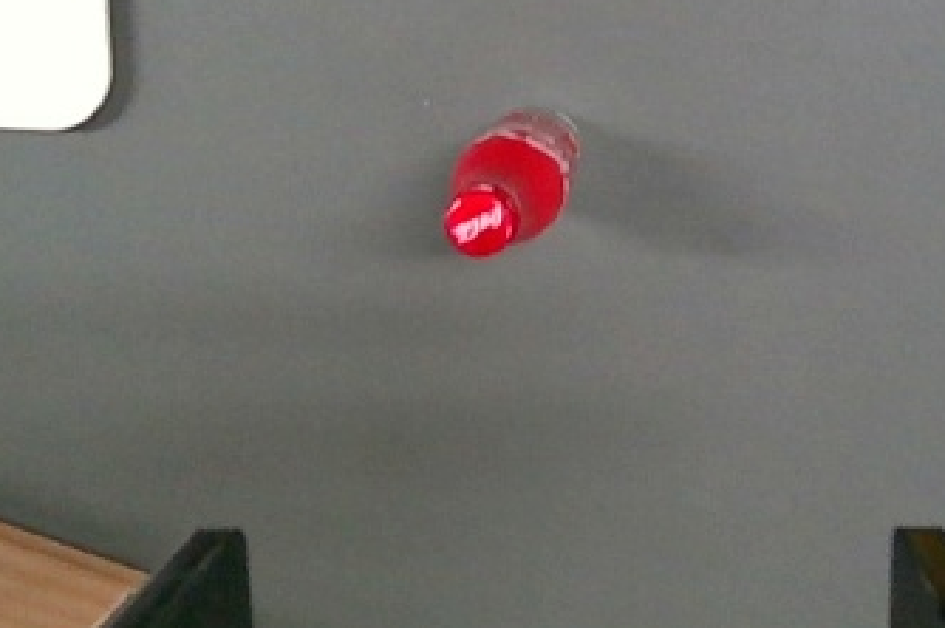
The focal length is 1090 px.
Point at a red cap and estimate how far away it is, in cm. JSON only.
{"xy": [479, 222], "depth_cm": 42.6}
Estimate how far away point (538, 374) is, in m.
0.623
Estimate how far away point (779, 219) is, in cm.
60.4
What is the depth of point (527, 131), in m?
0.531
